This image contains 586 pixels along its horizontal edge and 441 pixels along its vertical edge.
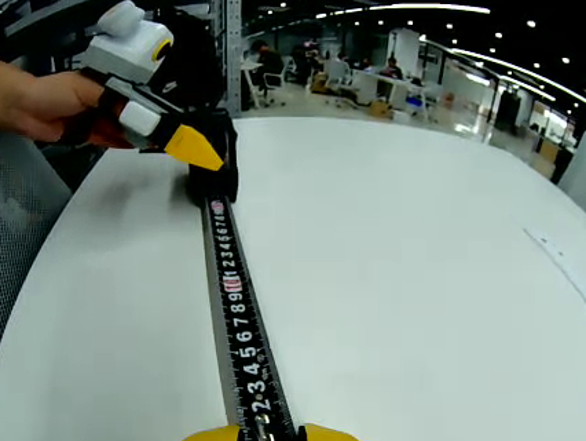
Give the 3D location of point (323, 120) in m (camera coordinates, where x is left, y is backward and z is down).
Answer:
(-0.074, -0.663, -0.239)

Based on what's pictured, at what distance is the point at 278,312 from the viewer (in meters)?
0.179

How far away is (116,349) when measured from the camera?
0.461 ft

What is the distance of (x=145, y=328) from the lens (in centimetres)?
15.7

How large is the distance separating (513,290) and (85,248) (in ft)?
1.321

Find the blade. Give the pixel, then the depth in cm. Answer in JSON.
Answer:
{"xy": [240, 330], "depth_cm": 15.0}

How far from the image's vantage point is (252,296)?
0.173 m

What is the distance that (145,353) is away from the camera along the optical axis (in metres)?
0.142

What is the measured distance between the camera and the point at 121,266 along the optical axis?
205mm

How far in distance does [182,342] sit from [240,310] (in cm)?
4.1

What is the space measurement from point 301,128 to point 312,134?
0.138 ft

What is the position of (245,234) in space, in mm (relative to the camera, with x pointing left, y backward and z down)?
(41, -250, 12)

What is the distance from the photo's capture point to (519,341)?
0.160 meters

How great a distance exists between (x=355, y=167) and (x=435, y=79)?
562.4cm

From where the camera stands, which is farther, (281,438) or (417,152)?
(417,152)

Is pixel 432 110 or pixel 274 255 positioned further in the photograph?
pixel 432 110

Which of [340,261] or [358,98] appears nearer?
[340,261]

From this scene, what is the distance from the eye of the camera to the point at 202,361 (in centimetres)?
14.3
